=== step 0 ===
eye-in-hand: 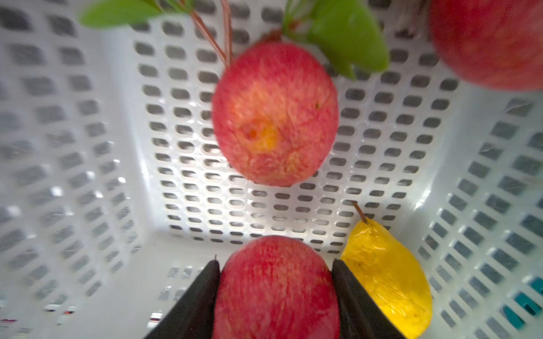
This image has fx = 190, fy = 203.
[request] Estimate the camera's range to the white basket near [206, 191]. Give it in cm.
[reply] ~13.2 cm
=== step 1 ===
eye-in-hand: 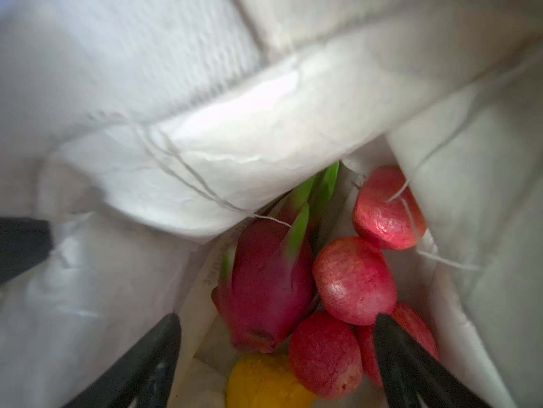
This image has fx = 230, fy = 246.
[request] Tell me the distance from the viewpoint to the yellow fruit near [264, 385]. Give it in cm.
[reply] ~19.5 cm
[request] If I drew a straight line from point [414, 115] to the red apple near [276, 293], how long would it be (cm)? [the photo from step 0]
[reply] ~11.1 cm
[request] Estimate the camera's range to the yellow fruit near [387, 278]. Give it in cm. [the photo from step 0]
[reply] ~10.6 cm
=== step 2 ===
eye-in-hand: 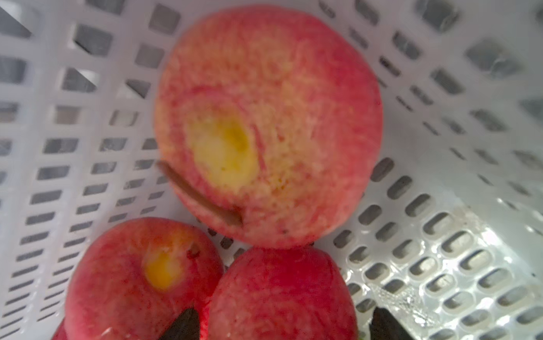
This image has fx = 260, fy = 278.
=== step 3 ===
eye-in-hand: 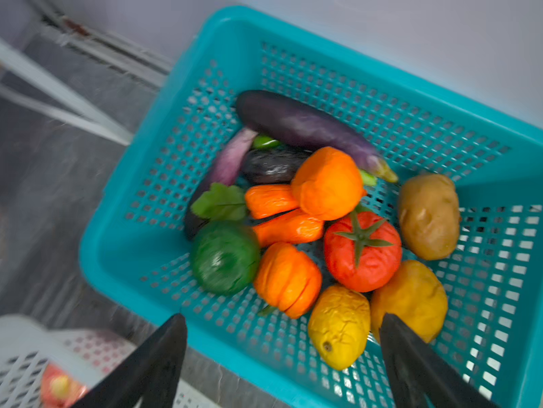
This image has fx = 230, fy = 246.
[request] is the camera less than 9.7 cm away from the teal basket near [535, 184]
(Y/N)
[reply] N
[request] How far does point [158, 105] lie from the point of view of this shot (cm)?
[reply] ~20.8 cm
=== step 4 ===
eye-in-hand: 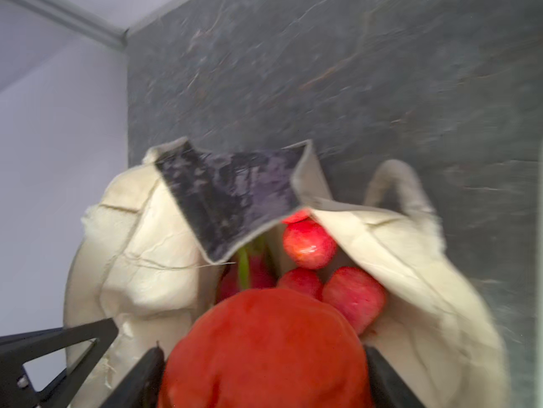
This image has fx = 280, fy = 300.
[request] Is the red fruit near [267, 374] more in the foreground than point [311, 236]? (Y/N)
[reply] Y
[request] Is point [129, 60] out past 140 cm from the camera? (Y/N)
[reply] N
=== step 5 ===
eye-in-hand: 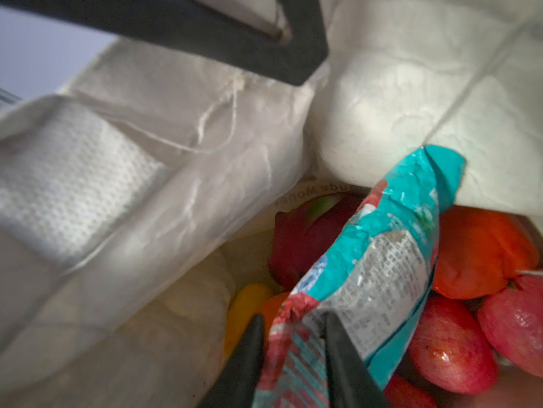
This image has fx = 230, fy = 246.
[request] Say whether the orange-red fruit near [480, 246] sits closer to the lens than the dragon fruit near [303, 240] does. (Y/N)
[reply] Y
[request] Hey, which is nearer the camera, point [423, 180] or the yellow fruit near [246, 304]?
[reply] Point [423, 180]
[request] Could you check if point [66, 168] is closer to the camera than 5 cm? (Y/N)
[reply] N
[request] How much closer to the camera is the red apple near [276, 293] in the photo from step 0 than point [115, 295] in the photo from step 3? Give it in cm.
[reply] 10.9 cm
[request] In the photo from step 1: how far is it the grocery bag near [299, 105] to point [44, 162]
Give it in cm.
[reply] ~8.5 cm
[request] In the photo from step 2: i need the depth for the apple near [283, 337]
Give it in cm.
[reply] ~7.0 cm
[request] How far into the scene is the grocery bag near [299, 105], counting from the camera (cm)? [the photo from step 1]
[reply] ~5.3 cm
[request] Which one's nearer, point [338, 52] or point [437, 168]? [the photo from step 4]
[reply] Point [437, 168]
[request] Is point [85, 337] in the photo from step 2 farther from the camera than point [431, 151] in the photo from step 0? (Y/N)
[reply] N
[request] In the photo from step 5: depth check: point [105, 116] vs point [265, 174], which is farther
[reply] Point [265, 174]
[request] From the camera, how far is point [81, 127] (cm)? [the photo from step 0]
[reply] ~9.1 cm
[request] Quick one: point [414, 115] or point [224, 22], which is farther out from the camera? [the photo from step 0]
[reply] Point [414, 115]
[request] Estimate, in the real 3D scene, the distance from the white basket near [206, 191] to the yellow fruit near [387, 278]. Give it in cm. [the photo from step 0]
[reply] ~12.1 cm
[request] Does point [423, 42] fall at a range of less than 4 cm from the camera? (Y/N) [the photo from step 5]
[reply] N
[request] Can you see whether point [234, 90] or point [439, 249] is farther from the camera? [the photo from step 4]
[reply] Point [234, 90]
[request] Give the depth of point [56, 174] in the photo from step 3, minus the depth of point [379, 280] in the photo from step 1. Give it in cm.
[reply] 16.2 cm
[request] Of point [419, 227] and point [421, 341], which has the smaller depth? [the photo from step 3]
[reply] Point [421, 341]
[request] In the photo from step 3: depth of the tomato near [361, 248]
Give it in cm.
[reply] ~21.0 cm
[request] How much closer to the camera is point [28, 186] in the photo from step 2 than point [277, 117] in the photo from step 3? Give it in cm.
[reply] 15.8 cm
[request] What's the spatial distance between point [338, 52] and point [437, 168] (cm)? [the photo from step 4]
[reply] ~17.0 cm
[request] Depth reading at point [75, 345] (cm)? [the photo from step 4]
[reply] ~21.4 cm
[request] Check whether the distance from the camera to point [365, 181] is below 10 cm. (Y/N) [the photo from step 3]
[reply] N
